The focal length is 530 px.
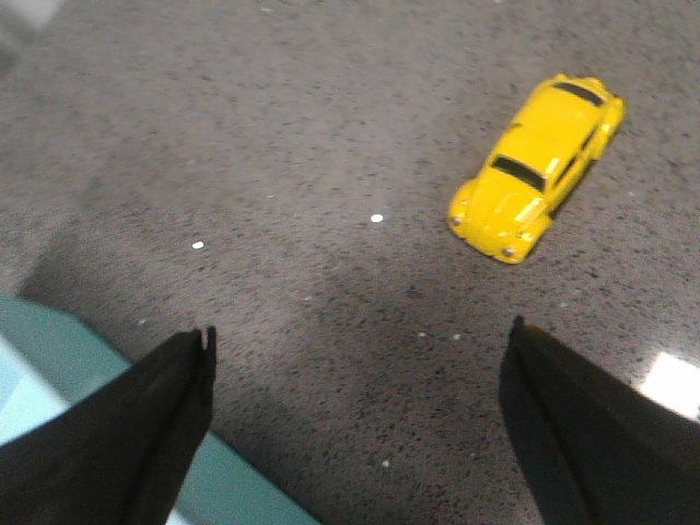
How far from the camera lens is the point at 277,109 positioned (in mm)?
366

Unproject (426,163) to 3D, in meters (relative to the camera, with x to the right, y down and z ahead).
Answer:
(0.045, -0.045, 0.320)

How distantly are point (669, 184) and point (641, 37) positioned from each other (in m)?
0.089

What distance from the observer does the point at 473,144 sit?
31.4 centimetres

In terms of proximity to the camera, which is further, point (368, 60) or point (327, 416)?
point (368, 60)

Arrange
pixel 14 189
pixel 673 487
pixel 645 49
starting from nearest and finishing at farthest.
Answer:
pixel 673 487, pixel 645 49, pixel 14 189

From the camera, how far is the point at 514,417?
0.104 meters

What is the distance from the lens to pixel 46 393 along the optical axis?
22.8cm

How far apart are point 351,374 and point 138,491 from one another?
22.0 cm

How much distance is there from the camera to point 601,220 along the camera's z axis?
0.920 feet

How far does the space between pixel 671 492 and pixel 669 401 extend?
8.60 inches

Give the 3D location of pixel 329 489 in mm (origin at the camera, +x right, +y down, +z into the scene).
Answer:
(-11, 131, 281)

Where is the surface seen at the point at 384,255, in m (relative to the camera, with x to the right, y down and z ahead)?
(0.019, 0.010, 0.311)

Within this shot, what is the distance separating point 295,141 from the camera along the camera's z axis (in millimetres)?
354

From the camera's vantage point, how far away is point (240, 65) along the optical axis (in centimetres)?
38.8

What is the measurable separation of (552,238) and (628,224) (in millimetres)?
37

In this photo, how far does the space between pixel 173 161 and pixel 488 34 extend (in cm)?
22.7

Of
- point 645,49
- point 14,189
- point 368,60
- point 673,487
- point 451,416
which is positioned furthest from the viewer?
point 14,189

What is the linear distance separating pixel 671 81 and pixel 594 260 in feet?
0.354

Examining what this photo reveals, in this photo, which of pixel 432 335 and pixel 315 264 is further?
pixel 315 264

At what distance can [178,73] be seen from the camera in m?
0.404

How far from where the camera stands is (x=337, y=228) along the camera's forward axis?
0.325m

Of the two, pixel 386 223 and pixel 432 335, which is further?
pixel 386 223
